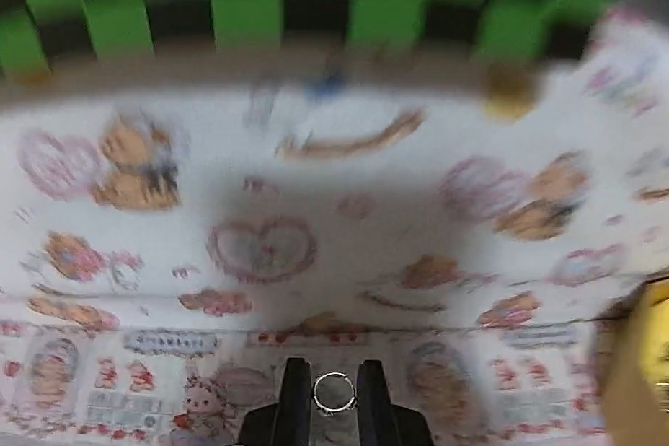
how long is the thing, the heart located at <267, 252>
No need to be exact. about 4 centimetres
